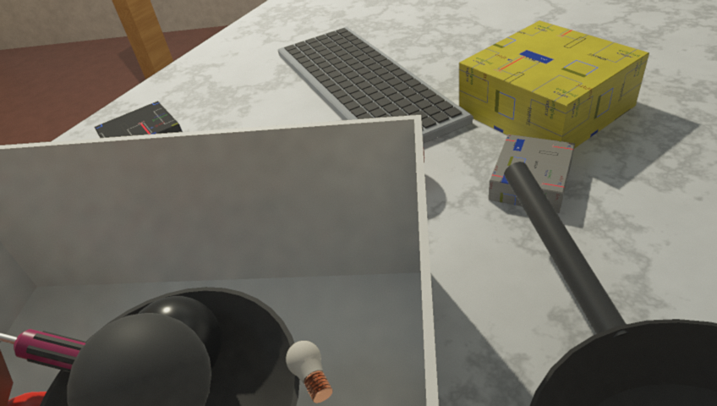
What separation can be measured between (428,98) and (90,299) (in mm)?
457

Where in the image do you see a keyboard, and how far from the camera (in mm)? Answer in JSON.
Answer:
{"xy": [369, 83], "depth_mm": 743}

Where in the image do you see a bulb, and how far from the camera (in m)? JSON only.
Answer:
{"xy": [309, 370], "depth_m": 0.277}

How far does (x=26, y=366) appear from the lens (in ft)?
1.509

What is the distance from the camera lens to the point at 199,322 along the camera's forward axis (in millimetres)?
312

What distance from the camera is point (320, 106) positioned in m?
0.737

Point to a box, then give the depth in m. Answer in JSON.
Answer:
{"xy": [541, 163], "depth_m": 0.543}

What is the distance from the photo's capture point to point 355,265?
19.05 inches

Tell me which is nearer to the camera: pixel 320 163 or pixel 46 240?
pixel 320 163

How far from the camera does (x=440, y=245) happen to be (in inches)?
20.16

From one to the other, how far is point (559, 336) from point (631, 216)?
6.53 inches

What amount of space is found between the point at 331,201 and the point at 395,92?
0.322 meters

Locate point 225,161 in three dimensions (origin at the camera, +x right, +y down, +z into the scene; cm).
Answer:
(-10.5, -3.2, 41.2)

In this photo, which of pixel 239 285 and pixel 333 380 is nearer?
pixel 333 380

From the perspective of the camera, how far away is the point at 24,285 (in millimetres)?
517

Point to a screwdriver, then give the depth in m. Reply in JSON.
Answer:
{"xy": [46, 348], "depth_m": 0.305}

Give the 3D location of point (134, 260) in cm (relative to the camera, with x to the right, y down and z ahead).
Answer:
(-21.2, 5.4, 49.7)

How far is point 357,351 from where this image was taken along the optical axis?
431 millimetres

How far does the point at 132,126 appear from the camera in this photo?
0.592 metres

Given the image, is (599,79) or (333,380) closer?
(333,380)

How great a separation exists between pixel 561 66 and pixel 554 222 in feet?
0.825
